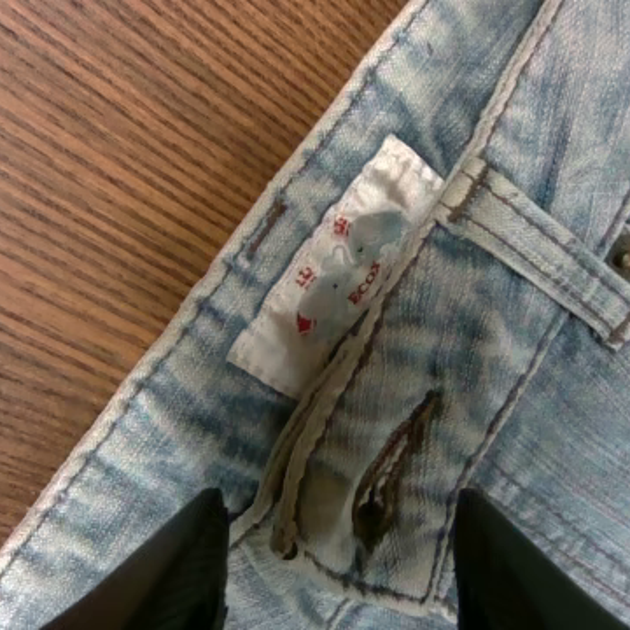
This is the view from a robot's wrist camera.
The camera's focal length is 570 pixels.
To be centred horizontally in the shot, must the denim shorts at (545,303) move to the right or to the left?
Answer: left
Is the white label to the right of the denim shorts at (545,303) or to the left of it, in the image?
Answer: left
